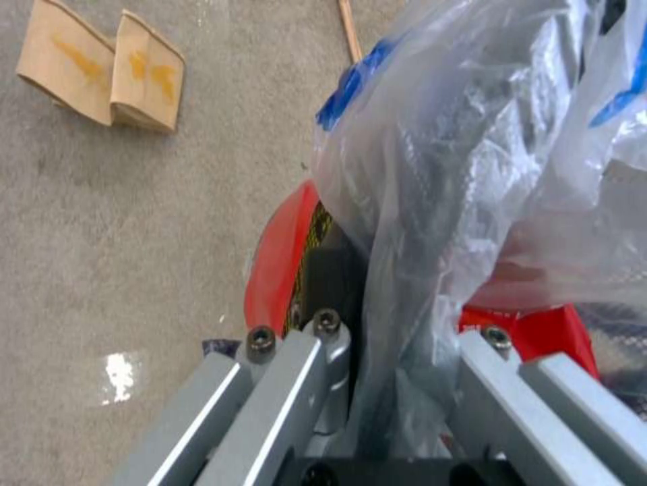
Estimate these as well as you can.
(1) Need depth of the brown cardboard scrap @ (101, 75) from the camera. Use centimeters. A rough figure will do. Format: JSON
Solution: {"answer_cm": 36}
(2) So how far away from us is the spot at pixel (142, 179) in this picture? Use centimeters. A rough figure will do. Format: JSON
Solution: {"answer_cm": 41}
(3) Pick the nearer of the spot at pixel (318, 77) and the spot at pixel (16, 194). Format: JSON
Solution: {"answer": "spot at pixel (16, 194)"}
(4) The wooden stick @ (350, 30) closer than the spot at pixel (178, 265)? Format: JSON
Solution: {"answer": false}
(5) distance the wooden stick @ (350, 30) and the brown cardboard scrap @ (101, 75)
Use centimeters. A rough figure will do. Format: JSON
Solution: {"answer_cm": 35}
(6) What distance separates the spot at pixel (77, 308) from the camera? Use centimeters. A rough figure will do. Format: JSON
Solution: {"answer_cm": 37}
